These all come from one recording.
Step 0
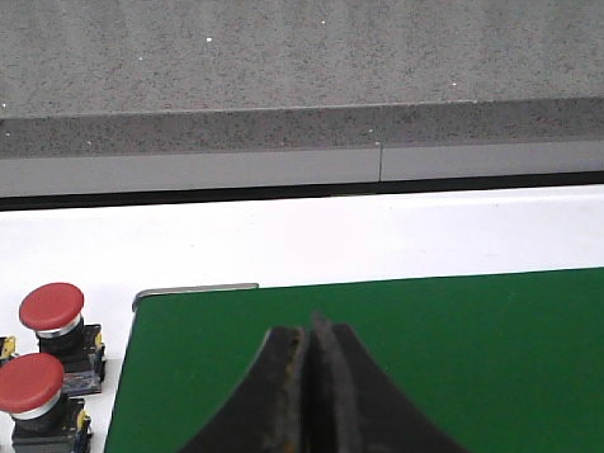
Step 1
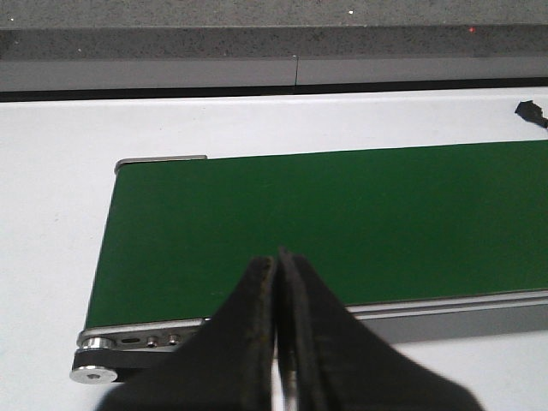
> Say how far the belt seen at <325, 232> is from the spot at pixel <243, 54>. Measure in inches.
11.1 inches
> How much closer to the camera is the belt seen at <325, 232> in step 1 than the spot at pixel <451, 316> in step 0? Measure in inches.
2.0 inches
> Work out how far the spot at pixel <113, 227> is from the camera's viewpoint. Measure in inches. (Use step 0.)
22.1 inches
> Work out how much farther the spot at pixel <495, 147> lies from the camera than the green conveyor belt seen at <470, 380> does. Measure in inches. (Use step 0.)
8.8 inches
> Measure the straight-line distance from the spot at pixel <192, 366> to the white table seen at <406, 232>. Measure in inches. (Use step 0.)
10.0 inches
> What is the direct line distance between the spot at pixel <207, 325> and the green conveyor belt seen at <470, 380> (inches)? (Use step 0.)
6.1 inches
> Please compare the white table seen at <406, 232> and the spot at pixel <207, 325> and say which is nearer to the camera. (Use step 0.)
The spot at pixel <207, 325>
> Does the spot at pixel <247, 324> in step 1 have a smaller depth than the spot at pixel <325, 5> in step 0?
Yes
